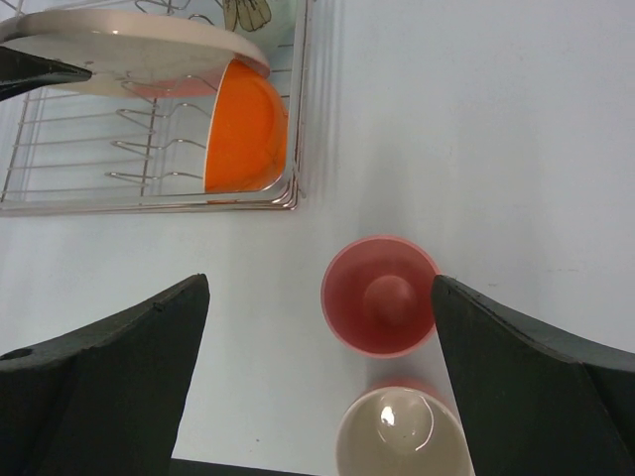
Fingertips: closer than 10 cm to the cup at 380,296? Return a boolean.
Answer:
false
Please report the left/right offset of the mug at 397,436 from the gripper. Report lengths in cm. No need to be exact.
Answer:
right by 6
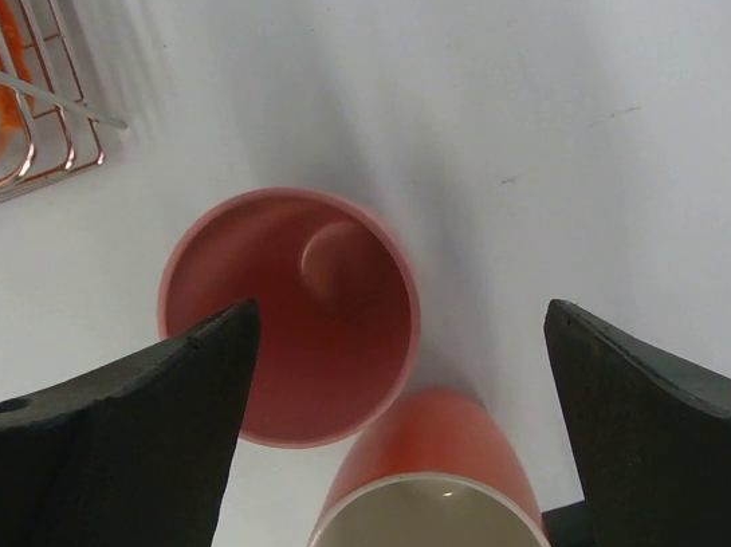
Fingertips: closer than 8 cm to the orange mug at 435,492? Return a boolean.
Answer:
false
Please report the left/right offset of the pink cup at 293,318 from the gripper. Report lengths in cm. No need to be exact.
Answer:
left by 5
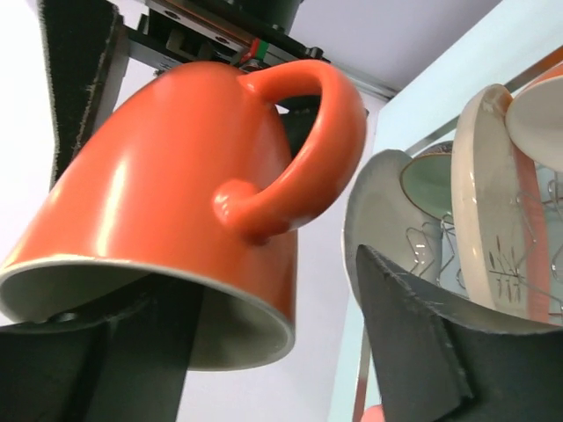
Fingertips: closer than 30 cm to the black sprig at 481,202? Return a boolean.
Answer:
true
